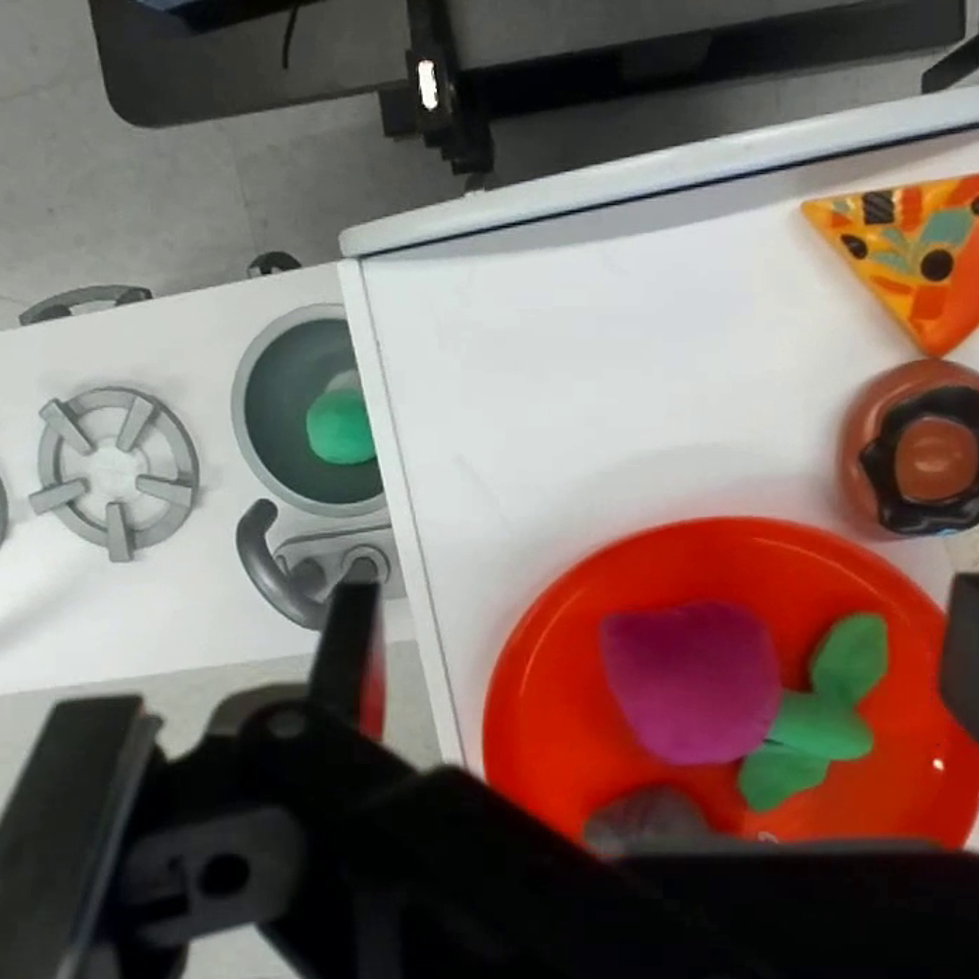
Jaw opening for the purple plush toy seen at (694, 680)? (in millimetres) 59 millimetres
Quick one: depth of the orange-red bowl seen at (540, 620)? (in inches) Its depth is about 15.2 inches.
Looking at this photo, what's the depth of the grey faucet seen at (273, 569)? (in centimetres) Depth: 65.9 centimetres.
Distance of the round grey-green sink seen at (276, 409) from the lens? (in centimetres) Approximately 79.1 centimetres.
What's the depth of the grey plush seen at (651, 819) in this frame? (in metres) 0.379 metres or so.
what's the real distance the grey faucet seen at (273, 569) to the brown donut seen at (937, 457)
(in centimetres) Estimated: 43.0 centimetres.
